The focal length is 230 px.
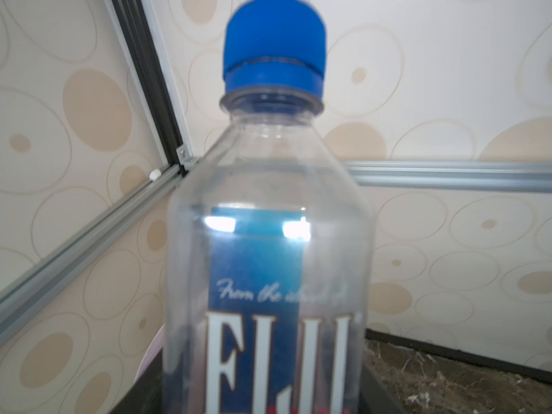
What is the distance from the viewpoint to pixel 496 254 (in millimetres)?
439

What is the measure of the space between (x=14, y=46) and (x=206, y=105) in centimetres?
23.8

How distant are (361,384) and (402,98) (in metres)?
0.356

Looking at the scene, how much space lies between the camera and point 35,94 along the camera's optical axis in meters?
0.243

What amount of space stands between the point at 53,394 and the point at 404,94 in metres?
0.602

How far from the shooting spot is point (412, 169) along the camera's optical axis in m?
0.361

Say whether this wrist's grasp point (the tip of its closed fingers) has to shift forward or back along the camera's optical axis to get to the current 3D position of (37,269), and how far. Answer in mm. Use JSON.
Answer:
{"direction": "forward", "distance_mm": 154}

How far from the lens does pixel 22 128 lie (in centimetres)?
23.3

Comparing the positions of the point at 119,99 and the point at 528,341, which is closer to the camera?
the point at 119,99

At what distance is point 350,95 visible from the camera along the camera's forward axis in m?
0.345

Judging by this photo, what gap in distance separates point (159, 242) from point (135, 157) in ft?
0.544

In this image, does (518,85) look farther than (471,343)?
No

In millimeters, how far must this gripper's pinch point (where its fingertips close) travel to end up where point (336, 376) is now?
46

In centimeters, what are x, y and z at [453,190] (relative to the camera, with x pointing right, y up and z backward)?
(27.7, 2.4, -39.2)

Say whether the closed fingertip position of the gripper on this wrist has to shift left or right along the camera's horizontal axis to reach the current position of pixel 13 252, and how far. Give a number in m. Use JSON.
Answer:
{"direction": "left", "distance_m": 0.285}

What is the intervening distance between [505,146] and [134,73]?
1.828ft

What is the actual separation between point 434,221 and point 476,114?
0.172 meters

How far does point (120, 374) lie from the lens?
38.2cm

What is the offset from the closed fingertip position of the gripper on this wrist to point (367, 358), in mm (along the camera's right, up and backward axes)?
(216, -276, -460)

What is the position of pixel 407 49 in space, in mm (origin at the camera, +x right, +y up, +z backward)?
(161, 182, -301)

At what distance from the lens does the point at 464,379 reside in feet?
1.695

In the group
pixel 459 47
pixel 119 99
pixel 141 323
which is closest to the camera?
pixel 459 47

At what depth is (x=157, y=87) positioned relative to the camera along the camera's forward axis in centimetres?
38.0

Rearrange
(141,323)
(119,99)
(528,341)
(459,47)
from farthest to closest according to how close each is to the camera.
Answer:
(528,341) → (141,323) → (119,99) → (459,47)

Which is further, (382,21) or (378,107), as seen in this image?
(378,107)

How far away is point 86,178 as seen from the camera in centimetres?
30.5

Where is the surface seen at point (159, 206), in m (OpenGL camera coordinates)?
(-0.237, 0.001, -0.446)
